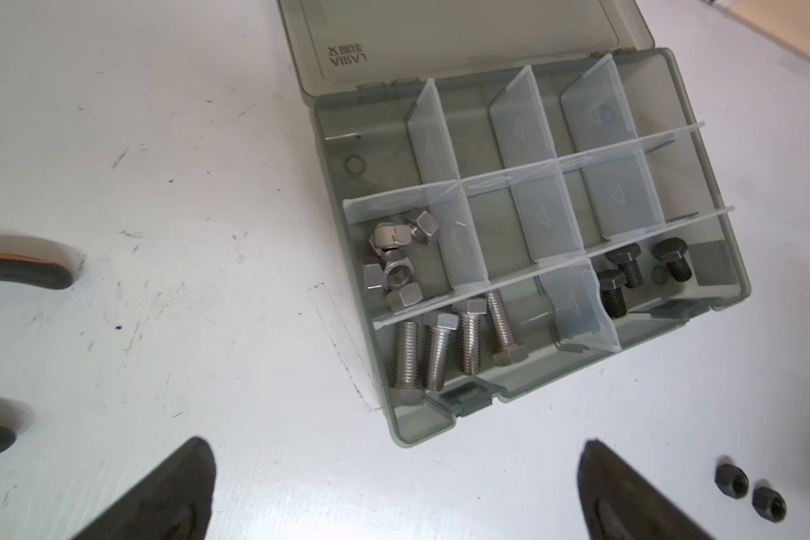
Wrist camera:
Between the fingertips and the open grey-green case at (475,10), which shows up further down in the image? the fingertips
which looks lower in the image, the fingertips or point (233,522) point (233,522)
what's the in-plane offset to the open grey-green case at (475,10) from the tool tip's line right 65 mm, up 117 mm
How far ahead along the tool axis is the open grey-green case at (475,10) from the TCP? 297 mm
